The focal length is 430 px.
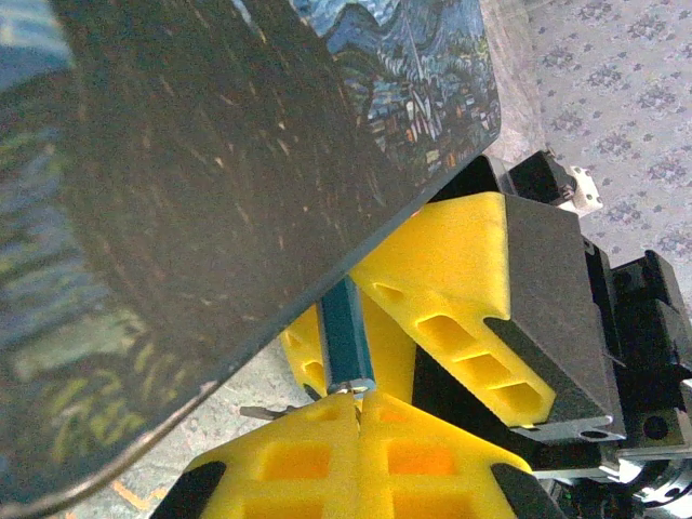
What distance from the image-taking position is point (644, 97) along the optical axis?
657 mm

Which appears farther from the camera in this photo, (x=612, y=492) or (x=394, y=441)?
(x=612, y=492)

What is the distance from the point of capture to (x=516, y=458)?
0.065m

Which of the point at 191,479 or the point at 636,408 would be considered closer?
the point at 191,479

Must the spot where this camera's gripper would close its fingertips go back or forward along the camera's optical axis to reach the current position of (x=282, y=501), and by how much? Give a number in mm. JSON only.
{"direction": "back", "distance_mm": 34}

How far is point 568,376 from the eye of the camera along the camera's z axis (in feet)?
0.297

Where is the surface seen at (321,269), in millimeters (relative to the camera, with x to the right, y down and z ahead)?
(-4, 2, 70)

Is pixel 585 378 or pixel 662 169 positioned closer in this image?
pixel 585 378

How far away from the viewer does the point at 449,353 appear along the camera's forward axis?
0.100m

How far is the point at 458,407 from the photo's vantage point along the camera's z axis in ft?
0.418

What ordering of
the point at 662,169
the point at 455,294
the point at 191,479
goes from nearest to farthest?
the point at 191,479 < the point at 455,294 < the point at 662,169

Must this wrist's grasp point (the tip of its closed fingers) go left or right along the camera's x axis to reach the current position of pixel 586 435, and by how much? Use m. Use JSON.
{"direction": "right", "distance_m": 0.061}

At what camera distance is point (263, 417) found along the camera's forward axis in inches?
5.56

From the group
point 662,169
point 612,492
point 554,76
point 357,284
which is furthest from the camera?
point 554,76

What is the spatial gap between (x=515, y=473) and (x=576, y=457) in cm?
7.3

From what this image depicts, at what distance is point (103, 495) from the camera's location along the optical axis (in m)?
0.100

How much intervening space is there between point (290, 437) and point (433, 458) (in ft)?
0.080

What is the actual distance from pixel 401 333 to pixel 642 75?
758 mm

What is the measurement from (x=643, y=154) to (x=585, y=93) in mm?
138

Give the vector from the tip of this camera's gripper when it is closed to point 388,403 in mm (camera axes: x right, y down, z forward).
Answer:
(7, -6, -10)

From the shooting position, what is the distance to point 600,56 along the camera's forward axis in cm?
69.0

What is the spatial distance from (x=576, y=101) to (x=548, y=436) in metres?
0.756

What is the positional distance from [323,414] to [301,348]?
0.144 ft

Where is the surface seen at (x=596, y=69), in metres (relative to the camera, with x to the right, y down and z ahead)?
(0.418, -0.314, 0.694)

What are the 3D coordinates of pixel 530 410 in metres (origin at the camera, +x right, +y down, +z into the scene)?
(0.045, 0.036, 0.101)

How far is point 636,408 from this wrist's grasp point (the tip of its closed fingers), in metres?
0.098

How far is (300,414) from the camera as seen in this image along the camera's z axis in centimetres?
8.0
